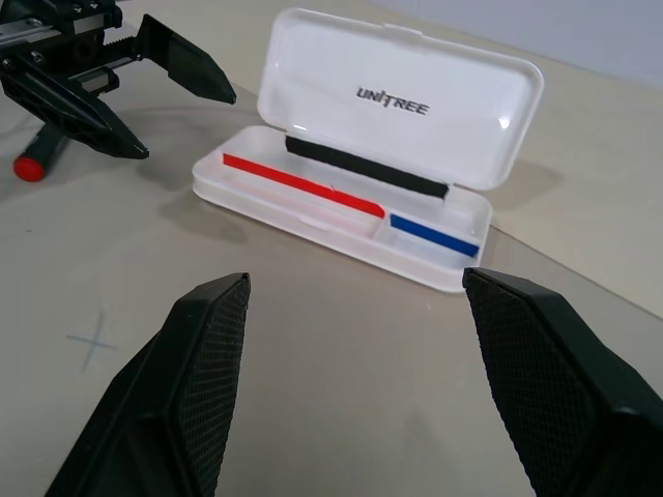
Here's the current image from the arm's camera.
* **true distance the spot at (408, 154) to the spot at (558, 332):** 25.9 centimetres
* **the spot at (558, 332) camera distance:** 6.8 centimetres
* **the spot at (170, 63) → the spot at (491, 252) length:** 24.4 centimetres
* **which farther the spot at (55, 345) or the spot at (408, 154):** the spot at (408, 154)
